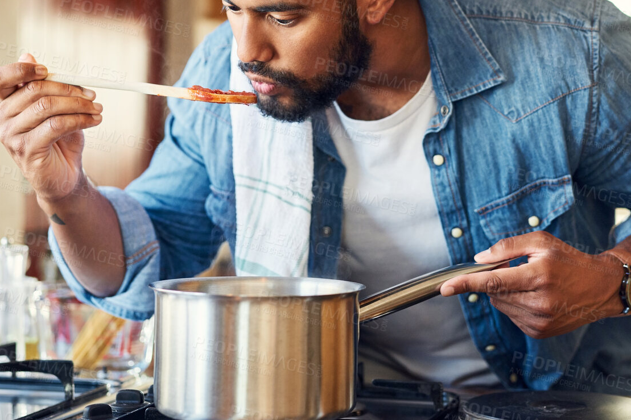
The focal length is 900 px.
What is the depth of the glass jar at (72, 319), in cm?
130.1
